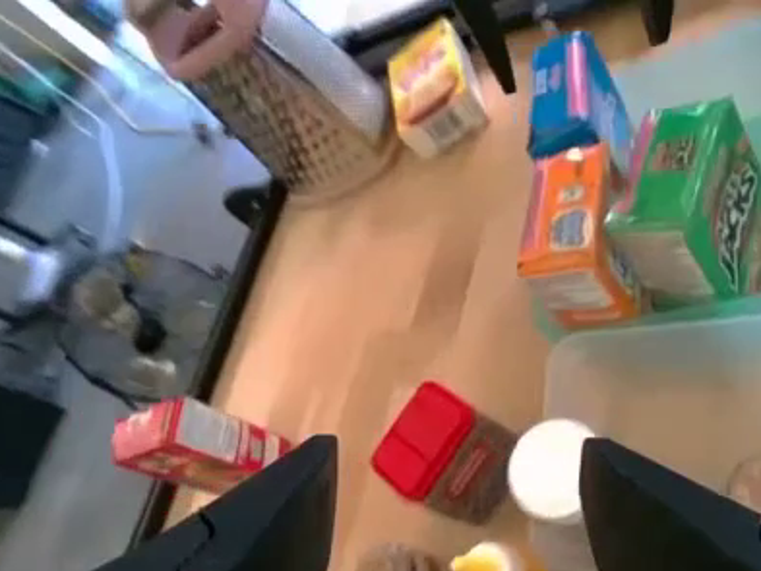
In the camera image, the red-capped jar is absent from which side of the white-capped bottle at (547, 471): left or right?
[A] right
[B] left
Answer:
[A]
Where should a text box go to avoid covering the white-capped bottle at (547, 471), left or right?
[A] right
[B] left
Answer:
[B]
